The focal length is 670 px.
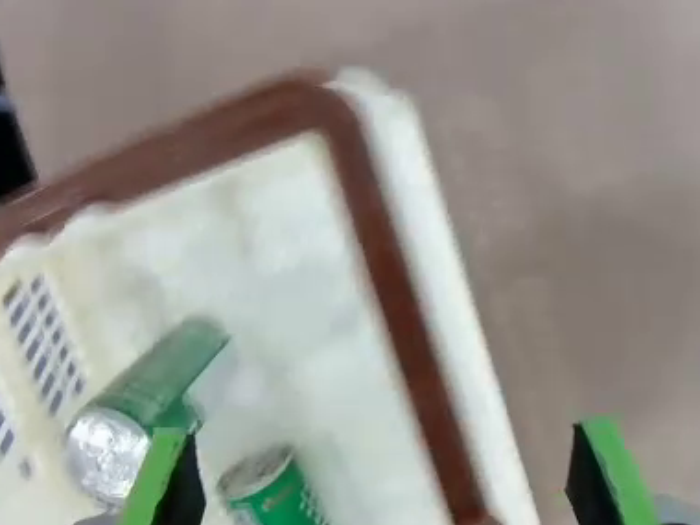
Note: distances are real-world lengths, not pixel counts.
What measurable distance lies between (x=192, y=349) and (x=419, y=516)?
0.183 metres

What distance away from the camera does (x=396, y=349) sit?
6.92 inches

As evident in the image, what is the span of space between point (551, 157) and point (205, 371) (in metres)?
0.246

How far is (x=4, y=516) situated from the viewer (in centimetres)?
29.2

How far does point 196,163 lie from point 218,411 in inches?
10.91

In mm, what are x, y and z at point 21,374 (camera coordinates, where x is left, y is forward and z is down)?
(186, 344, 63)

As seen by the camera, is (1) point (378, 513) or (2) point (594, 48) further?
(1) point (378, 513)

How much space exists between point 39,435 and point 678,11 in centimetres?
43.0

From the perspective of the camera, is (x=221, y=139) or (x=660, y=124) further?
(x=660, y=124)

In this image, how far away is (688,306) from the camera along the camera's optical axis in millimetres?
360

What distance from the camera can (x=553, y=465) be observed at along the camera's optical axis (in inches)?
15.56

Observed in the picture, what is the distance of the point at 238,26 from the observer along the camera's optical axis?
36.1 centimetres

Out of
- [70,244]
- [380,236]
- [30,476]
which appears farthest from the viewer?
[70,244]

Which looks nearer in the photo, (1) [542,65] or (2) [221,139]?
(2) [221,139]

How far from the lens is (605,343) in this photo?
14.68 inches

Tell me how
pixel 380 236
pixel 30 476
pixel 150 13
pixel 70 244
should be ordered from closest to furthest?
pixel 380 236, pixel 30 476, pixel 150 13, pixel 70 244

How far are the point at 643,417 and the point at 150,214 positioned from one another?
32.8 centimetres

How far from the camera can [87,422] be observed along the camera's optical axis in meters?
0.284

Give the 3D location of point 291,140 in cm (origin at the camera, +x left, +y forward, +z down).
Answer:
(1.5, 16.8, -3.1)

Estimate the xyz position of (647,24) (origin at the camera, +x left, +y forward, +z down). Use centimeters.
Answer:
(-16.3, 32.7, -13.2)

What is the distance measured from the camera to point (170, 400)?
0.321 m

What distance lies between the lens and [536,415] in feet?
1.277

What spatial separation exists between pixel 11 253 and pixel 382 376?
0.251 m
